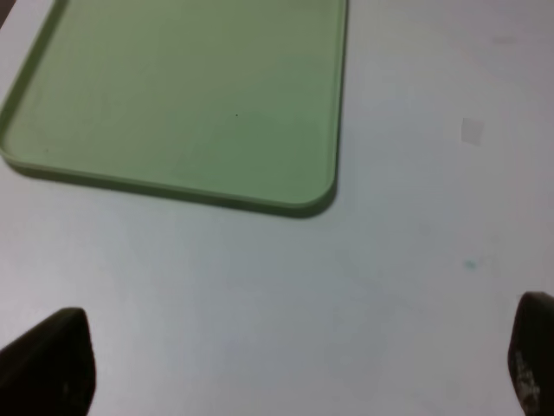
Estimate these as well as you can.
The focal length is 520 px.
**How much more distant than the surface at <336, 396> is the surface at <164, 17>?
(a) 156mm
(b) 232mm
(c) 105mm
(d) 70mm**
a

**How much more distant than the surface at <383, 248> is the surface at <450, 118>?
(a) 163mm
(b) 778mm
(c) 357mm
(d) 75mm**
d

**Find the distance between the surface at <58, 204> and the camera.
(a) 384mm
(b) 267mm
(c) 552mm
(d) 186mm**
a

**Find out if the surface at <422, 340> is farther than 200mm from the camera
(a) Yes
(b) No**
a

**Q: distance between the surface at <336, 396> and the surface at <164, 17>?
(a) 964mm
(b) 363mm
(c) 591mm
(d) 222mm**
b

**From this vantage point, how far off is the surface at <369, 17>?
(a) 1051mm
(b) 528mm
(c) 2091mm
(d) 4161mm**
b

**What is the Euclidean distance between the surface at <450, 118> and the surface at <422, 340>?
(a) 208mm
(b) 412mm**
a

